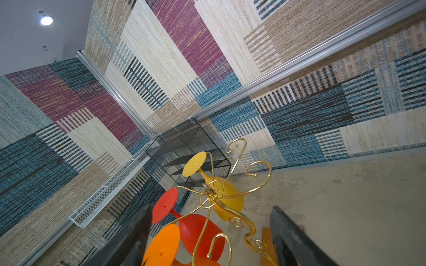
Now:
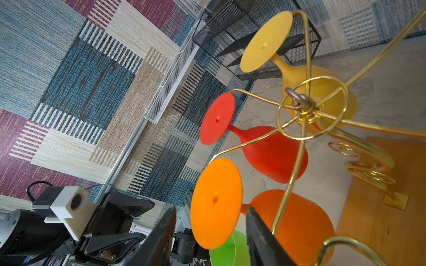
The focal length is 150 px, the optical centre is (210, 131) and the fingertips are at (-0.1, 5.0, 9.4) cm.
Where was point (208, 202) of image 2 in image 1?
[156, 256]
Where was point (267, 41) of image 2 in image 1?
[196, 162]
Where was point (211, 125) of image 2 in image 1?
[160, 209]
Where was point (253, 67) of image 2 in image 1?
[189, 174]
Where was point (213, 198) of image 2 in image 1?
[160, 253]
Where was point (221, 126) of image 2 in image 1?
[166, 210]
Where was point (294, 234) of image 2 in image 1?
out of view
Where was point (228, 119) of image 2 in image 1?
[171, 206]
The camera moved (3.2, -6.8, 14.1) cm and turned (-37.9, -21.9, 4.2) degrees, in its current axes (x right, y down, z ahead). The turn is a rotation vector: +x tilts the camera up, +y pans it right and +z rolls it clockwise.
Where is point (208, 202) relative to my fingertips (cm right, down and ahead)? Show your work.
Same point in image 1: (156, 256)
Lens distortion: small
Corrected for the turn = (156, 256) rotated by (37.9, 21.9, -4.2) degrees = (226, 134)
Shift in y = 134 - 202 = -68 px
Pixels from centre = 134 - 131 = 3 px
Depth = (focal length * move down - pixels from centre * move ahead) / shift = (150 * (-6.8) - 3 * 14.1) / (-68) = (-1020 - 42.3) / (-68) = -1062.3 / (-68) = 15.6 cm
Right of the camera: about -0.2 cm
Down from the camera: about 7.0 cm
Offset = (right, down, depth) - fingertips = (-0.2, 7.0, 15.6) - (-0.1, 5.0, 9.4) = (-0.1, 2.0, 6.2) cm
Between the fingers? no
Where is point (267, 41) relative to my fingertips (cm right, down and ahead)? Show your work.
Same point in image 1: (196, 162)
Lens distortion: small, but non-square pixels can throw off triangulation
Depth by eye: about 18.3 cm
Right of the camera: about 6.9 cm
Down from the camera: about -10.3 cm
Offset = (right, down, depth) - fingertips = (6.9, -10.3, 18.3) - (-0.1, 5.0, 9.4) = (7.0, -15.3, 8.9) cm
Between the fingers? no
